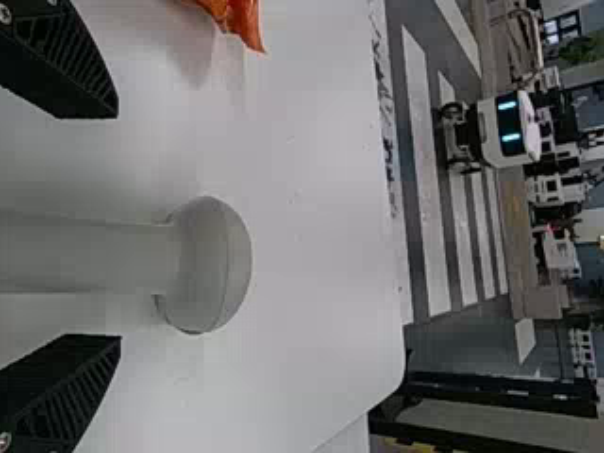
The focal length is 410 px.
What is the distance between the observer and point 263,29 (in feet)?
1.163

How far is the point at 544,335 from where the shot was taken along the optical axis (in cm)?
891.7

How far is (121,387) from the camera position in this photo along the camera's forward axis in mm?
206

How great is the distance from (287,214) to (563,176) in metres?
9.507

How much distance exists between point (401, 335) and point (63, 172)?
17.33 inches

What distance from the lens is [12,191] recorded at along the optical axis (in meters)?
0.173

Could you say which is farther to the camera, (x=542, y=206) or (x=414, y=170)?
(x=542, y=206)

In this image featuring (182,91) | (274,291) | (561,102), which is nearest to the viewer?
(182,91)

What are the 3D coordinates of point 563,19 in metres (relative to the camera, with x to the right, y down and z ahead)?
(7.875, -6.265, 12.928)

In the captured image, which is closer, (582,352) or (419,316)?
(419,316)

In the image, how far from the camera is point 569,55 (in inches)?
506.27

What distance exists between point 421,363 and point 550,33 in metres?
14.170

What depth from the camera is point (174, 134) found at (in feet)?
0.846

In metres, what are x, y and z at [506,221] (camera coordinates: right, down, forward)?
(2.991, -0.069, 6.243)

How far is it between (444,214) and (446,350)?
1.121 metres

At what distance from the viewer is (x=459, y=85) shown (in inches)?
187.53

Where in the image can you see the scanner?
(212,265)

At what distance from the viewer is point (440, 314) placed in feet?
10.503
